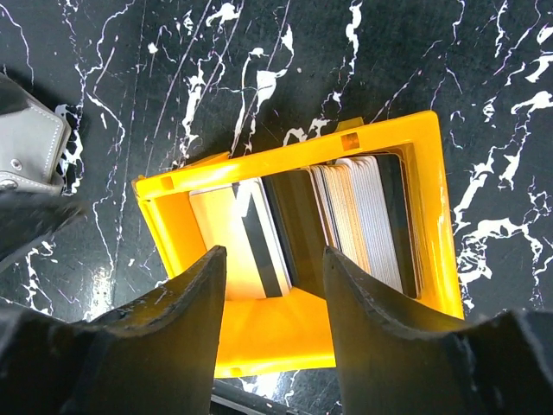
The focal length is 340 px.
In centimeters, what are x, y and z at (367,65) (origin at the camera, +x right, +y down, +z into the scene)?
(5.2, -8.7, 20.0)

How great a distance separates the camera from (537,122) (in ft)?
0.63

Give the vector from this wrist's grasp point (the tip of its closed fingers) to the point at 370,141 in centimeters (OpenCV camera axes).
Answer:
(3.9, -4.8, -1.1)

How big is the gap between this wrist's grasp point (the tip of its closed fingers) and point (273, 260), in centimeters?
8.8

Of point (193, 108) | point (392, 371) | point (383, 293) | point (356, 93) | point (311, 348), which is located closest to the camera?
point (392, 371)

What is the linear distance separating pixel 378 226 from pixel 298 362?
0.09 m

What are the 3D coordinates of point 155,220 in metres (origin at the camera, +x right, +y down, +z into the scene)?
(-0.074, 0.006, 0.203)

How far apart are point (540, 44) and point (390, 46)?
78 millimetres

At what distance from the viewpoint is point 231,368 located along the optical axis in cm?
19.2

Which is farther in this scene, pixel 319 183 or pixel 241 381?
pixel 241 381

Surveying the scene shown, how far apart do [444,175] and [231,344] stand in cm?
15.3

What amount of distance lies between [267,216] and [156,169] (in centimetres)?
9.2

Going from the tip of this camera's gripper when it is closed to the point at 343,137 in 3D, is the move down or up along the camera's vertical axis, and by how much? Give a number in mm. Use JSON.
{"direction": "up", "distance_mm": 50}

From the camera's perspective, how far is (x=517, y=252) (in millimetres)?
217

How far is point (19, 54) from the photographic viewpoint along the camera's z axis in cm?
24.1

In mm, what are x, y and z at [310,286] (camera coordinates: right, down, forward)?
(21, 52, 234)

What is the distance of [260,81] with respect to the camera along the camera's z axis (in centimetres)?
21.5

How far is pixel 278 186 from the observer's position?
0.713 ft

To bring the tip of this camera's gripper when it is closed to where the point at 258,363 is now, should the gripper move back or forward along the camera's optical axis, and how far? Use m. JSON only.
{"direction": "forward", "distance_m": 0.039}

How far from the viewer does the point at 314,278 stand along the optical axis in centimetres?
22.9

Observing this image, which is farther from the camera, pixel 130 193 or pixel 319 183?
pixel 130 193

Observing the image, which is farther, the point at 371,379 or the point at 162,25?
the point at 162,25

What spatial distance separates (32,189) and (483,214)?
0.32 meters

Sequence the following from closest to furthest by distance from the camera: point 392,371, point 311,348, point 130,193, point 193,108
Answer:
1. point 392,371
2. point 311,348
3. point 193,108
4. point 130,193

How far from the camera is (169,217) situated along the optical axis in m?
0.21

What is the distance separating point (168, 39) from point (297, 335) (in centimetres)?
20.3

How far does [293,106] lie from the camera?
0.708ft
